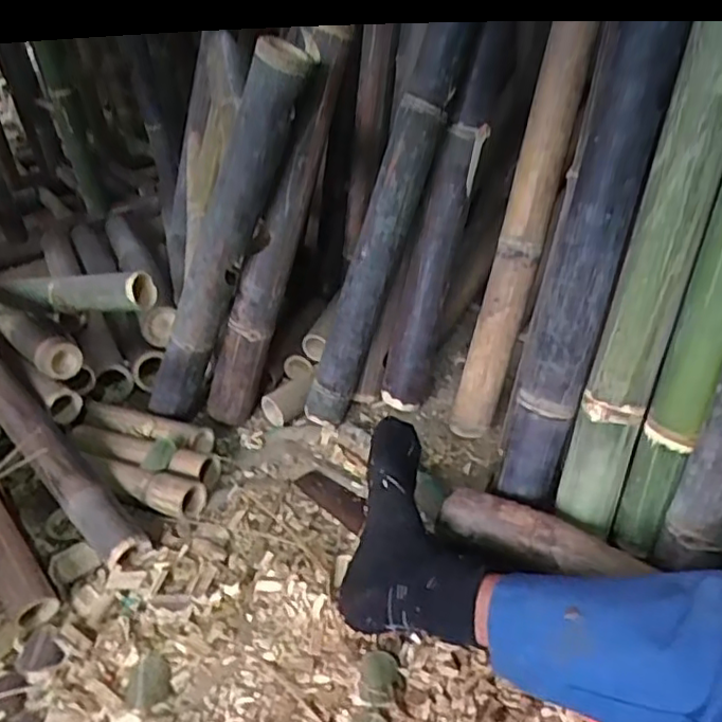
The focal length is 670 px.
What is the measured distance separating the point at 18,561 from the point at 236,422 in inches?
14.75

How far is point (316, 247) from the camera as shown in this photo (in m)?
1.356

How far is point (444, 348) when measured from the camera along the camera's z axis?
122.0 cm

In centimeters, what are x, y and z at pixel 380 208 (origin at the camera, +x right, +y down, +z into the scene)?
(2.7, -21.1, 92.9)

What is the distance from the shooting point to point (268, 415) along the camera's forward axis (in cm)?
108.1

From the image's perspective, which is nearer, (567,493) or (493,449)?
(567,493)

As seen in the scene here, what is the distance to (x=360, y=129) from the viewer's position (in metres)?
1.240

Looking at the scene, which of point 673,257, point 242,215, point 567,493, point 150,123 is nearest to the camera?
point 673,257

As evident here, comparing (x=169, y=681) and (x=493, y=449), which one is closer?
(x=169, y=681)

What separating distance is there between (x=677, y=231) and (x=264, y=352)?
598mm

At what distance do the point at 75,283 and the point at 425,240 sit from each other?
1.766 ft

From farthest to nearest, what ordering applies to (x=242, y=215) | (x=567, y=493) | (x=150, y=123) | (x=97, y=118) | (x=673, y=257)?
(x=97, y=118)
(x=150, y=123)
(x=242, y=215)
(x=567, y=493)
(x=673, y=257)

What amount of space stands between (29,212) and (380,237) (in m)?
1.833

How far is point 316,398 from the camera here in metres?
1.026

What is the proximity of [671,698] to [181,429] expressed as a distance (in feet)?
2.409

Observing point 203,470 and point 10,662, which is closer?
point 10,662

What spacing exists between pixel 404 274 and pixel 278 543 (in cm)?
41.2

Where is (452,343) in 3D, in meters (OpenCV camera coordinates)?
(0.167, -0.032, 1.234)

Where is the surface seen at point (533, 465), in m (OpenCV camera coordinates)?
(0.199, 0.121, 0.781)

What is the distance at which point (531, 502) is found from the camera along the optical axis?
0.806 meters

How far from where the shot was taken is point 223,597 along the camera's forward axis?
779 millimetres

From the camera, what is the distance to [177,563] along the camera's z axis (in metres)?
0.840

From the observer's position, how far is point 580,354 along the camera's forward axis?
764mm
